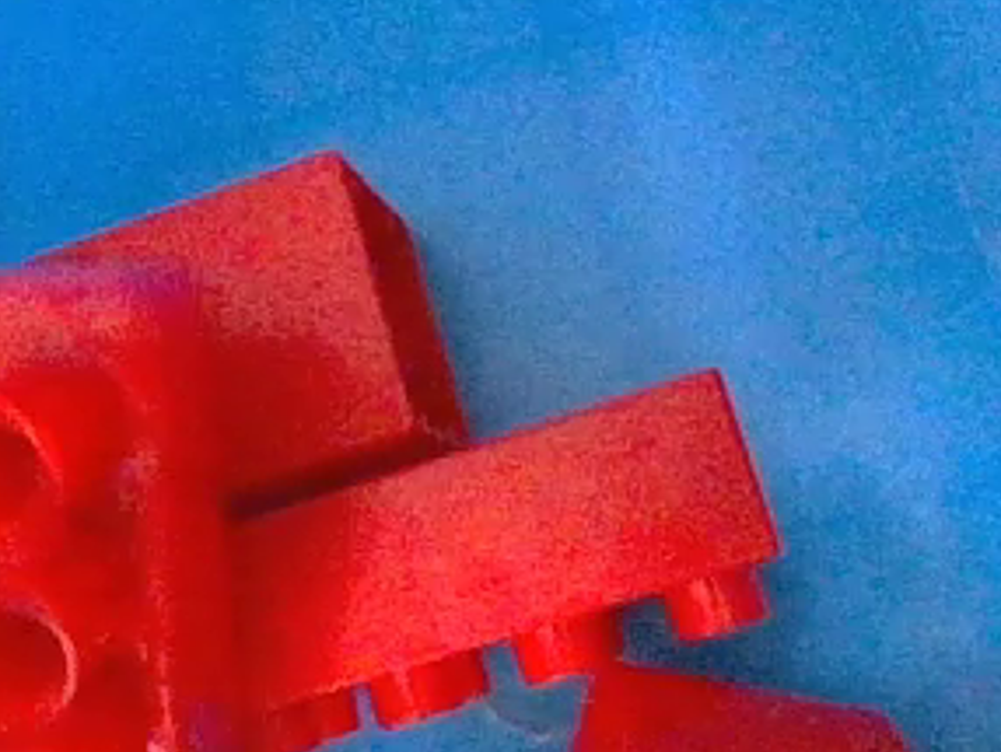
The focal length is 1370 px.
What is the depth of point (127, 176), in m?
0.184
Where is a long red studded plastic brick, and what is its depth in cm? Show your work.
Location: (519, 540)
Edge pixels: (243, 652), (757, 488)
Size in the image = √((757 − 243)² + (652 − 488)²) = 540 px
Actual size ≈ 5.1 cm
Distance = focal length × actual size / size in the image = 1370 × 5.1 / 540 = 12.9 cm
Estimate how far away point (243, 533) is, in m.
0.134
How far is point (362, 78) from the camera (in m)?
0.178
